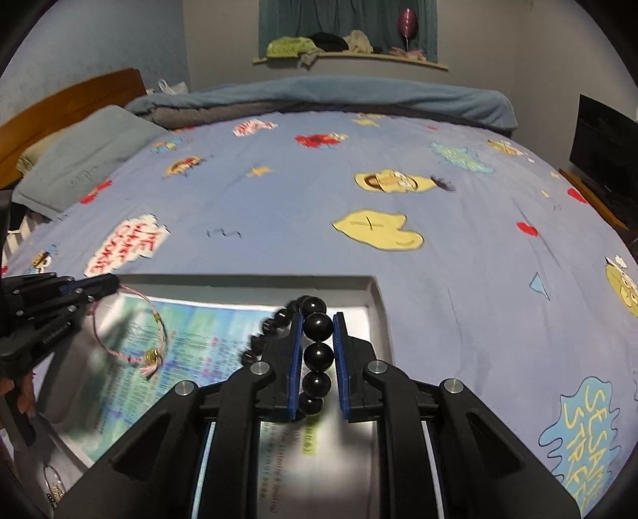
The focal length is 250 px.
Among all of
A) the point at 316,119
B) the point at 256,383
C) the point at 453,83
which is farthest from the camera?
the point at 453,83

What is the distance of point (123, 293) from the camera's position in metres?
0.220

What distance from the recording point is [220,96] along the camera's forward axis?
32.72 inches

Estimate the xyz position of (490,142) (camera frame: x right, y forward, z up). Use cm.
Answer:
(55.5, 56.5, 37.9)

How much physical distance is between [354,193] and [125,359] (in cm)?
34.0

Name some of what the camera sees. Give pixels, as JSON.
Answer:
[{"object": "cord bracelet", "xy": [132, 338]}, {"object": "pillow", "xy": [84, 159]}, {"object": "black bead bracelet", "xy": [317, 355]}]

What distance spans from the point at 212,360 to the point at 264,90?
1010 mm

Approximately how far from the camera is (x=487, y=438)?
0.039m

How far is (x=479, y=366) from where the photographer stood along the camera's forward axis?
0.139 meters

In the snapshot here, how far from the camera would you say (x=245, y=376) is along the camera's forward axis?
0.068 metres

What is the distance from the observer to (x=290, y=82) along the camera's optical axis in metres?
0.801

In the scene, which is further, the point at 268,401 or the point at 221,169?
the point at 221,169

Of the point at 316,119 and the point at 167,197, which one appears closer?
the point at 167,197

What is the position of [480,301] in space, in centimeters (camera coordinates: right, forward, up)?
(14.7, 18.1, -3.5)

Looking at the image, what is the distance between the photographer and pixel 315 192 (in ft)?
1.129

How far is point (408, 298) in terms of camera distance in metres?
0.193

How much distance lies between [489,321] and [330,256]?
0.162 meters

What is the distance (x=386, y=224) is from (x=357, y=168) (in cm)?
17.8
